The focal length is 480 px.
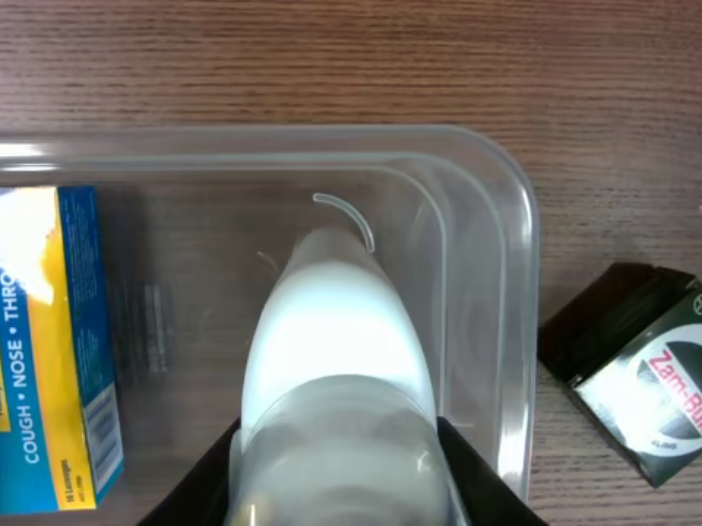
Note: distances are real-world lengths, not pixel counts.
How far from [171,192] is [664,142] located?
198 millimetres

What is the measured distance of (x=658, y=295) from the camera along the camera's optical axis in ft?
0.589

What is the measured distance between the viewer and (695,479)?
222mm

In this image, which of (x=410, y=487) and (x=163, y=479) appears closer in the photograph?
(x=410, y=487)

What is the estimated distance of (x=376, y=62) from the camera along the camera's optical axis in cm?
17.7

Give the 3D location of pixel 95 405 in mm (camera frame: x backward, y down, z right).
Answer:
(-165, 50, -89)

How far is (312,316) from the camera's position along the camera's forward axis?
85 mm

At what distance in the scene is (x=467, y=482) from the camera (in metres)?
0.065

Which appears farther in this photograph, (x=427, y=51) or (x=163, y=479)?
(x=163, y=479)

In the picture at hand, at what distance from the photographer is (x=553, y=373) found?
188 mm

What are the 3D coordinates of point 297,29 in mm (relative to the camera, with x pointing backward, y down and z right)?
(-173, -85, -20)

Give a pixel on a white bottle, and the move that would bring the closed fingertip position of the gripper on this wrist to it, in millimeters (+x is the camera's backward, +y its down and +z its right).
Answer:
[326, 313], offset (9, -25, -5)

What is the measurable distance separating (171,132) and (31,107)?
0.165 feet

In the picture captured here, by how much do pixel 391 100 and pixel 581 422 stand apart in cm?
16.3

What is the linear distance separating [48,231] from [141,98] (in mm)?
59

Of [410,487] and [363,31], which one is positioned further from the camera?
[363,31]

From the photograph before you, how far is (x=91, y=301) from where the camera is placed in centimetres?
16.5

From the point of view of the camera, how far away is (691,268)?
0.660 feet
